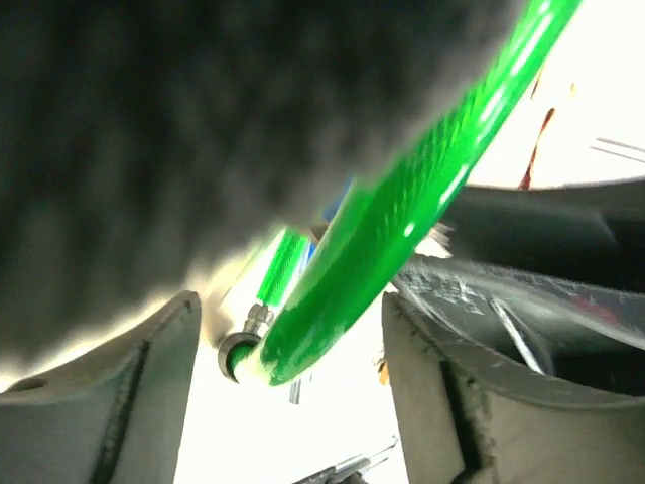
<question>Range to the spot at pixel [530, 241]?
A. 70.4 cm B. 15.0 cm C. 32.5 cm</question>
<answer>B. 15.0 cm</answer>
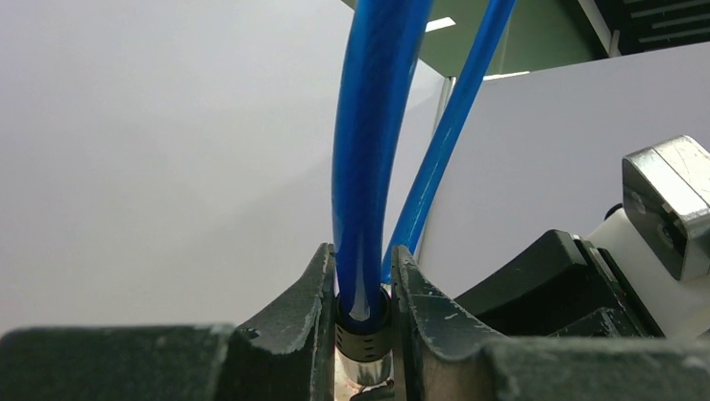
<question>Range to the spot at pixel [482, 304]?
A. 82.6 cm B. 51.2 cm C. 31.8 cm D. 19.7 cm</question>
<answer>D. 19.7 cm</answer>
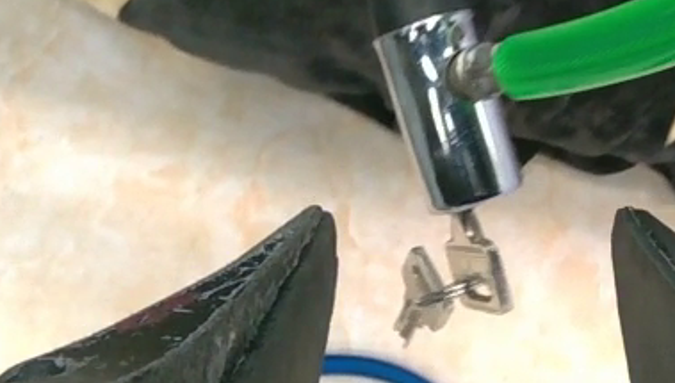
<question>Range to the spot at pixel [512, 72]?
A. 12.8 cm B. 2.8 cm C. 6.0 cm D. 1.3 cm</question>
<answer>A. 12.8 cm</answer>
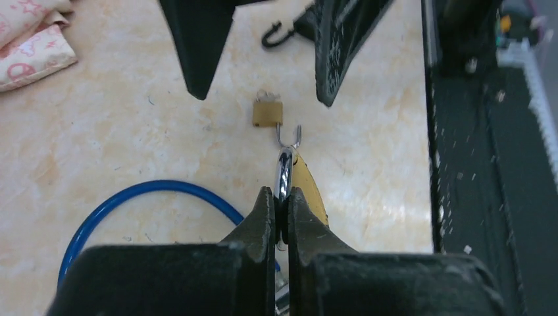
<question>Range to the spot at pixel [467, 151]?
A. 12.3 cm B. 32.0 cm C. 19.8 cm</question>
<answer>B. 32.0 cm</answer>
